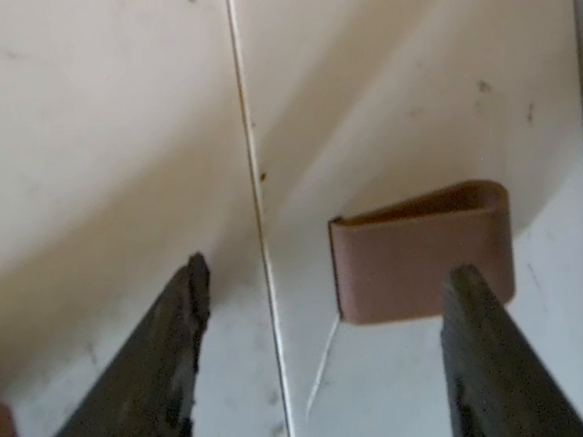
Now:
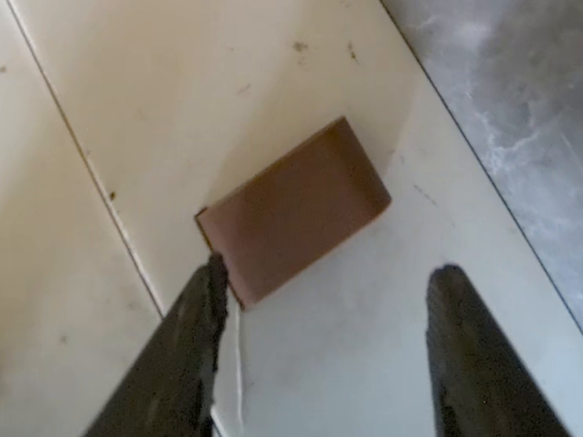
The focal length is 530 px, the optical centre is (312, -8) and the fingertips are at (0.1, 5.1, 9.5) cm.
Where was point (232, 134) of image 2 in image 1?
[388, 155]
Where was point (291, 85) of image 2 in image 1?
[460, 124]
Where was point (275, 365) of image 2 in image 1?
[351, 375]
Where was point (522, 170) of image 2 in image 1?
out of view
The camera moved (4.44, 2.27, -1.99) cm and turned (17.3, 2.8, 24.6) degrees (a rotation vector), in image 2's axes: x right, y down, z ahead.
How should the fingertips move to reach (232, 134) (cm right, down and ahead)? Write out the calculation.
Match in image 1: (388, 155)
Lens distortion: small
With the camera's turn undone = (388, 155) rotated by (-17.3, -2.8, -24.6) degrees = (477, 296)
Disparity in x = 477 − 232 = 245 px
Pixels from centre = 477 − 312 = 165 px
Depth = (focal length × move right − pixels from centre × move ahead) ÷ disparity = (530 × 4.44 − 165 × (-1.99)) ÷ 245 = (2353.2 − (-328.35)) ÷ 245 = 2681.55 ÷ 245 = 10.9 cm
Right of the camera ≈ -1.6 cm
Down from the camera ≈ 2.7 cm
Offset = (right, down, depth) − fingertips = (-1.6, 2.7, 10.9) − (0.1, 5.1, 9.5) = (-1.7, -2.4, 1.4) cm
Between the fingers? no
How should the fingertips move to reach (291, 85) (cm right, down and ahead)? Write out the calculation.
Match in image 1: (460, 124)
Lens distortion: small
With the camera's turn undone = (460, 124) rotated by (-17.3, -2.8, -24.6) degrees = (529, 224)
Disparity in x = 529 − 291 = 238 px
Pixels from centre = 529 − 312 = 217 px
Depth = (focal length × move right − pixels from centre × move ahead) ÷ disparity = (530 × 4.44 − 217 × (-1.99)) ÷ 238 = (2353.2 − (-431.83)) ÷ 238 = 2785.03 ÷ 238 = 11.7 cm
Right of the camera ≈ -0.5 cm
Down from the camera ≈ 1.9 cm
Offset = (right, down, depth) − fingertips = (-0.5, 1.9, 11.7) − (0.1, 5.1, 9.5) = (-0.6, -3.2, 2.2) cm
Between the fingers? no
